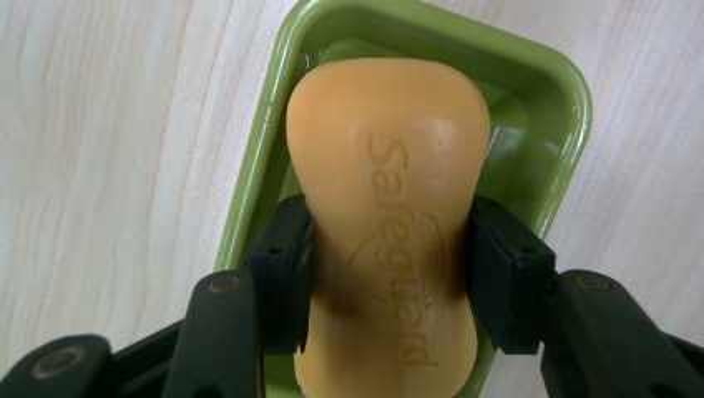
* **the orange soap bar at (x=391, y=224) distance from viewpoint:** 8 centimetres.
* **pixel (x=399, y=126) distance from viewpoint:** 7 centimetres.
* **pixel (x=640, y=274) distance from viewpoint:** 15 centimetres.
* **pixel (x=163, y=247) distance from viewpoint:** 14 centimetres.
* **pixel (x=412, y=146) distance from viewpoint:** 7 centimetres.
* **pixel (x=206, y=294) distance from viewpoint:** 6 centimetres.
